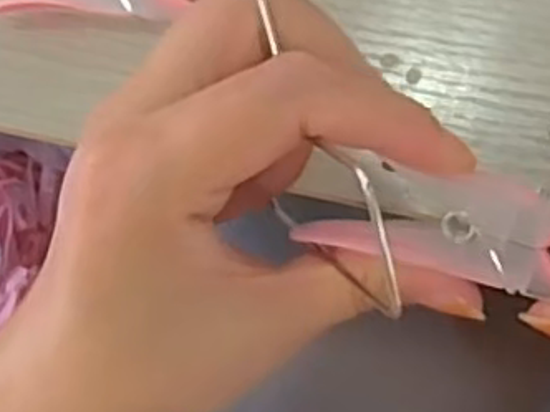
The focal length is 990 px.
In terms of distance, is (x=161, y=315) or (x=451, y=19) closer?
(x=161, y=315)

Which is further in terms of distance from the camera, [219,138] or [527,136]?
[527,136]

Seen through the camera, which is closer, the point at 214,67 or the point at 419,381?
the point at 214,67

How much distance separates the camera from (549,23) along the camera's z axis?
29.9 centimetres

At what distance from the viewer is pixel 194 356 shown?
226 millimetres

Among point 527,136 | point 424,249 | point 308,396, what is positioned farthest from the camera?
point 308,396

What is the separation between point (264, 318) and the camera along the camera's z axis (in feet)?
0.745

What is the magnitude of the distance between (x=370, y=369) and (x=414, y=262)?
290 millimetres

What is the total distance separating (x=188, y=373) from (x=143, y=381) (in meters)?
0.011

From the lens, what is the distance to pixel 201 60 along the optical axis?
215 millimetres

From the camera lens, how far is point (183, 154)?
0.202 m

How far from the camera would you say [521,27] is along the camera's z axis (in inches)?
11.85

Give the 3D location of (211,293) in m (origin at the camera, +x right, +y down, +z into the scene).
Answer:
(-0.014, 0.020, 0.220)

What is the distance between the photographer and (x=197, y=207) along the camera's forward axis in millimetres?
208

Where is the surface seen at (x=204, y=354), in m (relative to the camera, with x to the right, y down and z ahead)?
(-0.016, 0.034, 0.227)

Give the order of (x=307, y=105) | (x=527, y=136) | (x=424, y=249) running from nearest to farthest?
(x=307, y=105)
(x=424, y=249)
(x=527, y=136)

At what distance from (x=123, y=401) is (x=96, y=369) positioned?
11mm

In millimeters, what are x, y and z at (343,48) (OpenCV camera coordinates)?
(15, -35, 219)

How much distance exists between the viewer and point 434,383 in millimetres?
507

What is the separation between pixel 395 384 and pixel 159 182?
0.325 metres

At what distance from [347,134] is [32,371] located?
100mm

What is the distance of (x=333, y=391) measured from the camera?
0.494m

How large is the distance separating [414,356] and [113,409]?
0.294 meters
